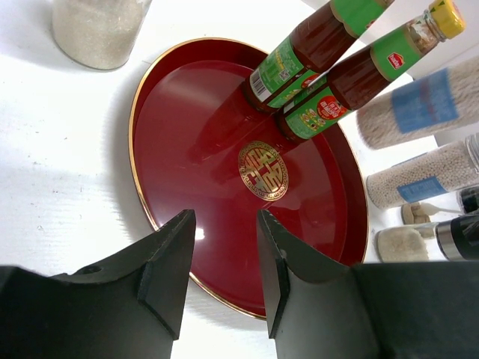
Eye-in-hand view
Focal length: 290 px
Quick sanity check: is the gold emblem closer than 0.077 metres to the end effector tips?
No

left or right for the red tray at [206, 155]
left

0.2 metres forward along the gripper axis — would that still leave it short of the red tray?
No

